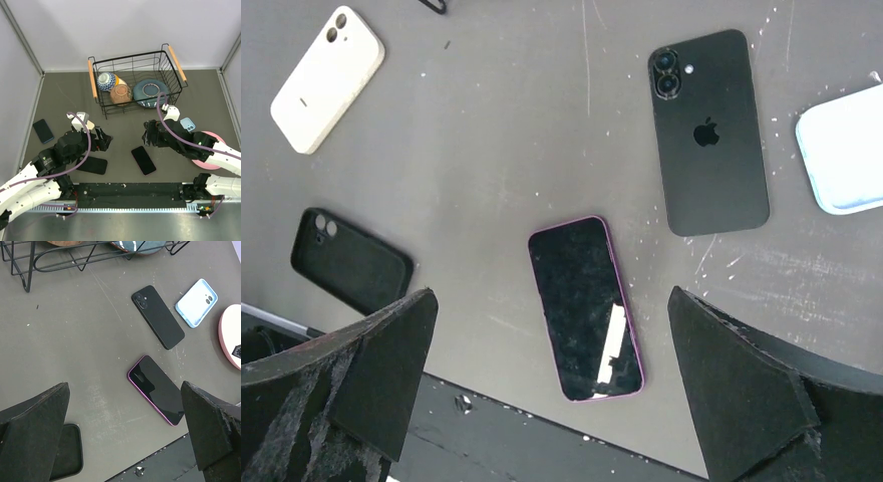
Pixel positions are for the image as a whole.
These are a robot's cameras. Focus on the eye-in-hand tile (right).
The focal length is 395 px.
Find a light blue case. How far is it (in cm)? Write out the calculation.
Pixel: (843, 151)
Opposite edges: (839, 99), (839, 215)
Size in pixels = 215 - 99 = 116 px
True size ≈ 7.9 cm
Distance from the camera = focal length × true size / size in pixels = 395 × 7.9 / 116 = 26.9 cm
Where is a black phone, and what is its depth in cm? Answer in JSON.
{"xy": [707, 146], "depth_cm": 29.2}
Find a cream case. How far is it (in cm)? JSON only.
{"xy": [326, 65], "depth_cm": 40.4}
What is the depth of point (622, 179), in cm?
31.9
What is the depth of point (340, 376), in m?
0.08
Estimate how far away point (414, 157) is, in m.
0.39
